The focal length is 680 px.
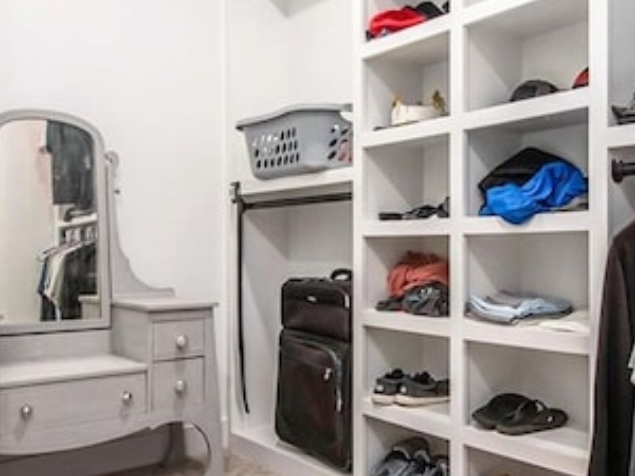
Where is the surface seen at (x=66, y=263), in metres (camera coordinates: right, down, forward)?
(-1.03, 0.12, 2.92)

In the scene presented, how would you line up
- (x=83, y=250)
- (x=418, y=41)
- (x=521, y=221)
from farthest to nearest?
(x=83, y=250), (x=418, y=41), (x=521, y=221)

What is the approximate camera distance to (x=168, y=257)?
10.8 ft

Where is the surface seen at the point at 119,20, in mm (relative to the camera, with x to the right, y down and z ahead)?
(-863, -946, 3224)

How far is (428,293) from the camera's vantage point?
93.1 inches

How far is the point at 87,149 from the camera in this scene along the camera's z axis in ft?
9.96

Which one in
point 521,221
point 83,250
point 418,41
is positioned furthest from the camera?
point 83,250

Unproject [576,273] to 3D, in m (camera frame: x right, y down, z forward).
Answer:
(0.87, 0.12, 2.23)

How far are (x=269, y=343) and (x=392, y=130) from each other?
4.85ft

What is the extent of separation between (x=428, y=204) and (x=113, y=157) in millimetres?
1398

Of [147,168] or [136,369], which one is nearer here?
[136,369]

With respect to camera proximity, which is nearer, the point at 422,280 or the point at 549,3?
the point at 549,3

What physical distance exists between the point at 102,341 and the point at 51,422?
570 millimetres

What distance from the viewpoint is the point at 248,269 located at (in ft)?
11.2

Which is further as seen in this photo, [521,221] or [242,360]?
[242,360]

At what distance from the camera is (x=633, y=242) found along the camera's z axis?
1.68 metres

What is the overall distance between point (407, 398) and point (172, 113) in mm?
1787

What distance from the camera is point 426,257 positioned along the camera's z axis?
8.67 feet

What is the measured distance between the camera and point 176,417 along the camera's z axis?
8.90 feet

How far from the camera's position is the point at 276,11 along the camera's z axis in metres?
3.67

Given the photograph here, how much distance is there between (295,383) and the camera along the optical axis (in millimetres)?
2850

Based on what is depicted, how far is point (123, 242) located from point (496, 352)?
1747mm

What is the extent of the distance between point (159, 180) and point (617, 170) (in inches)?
83.6
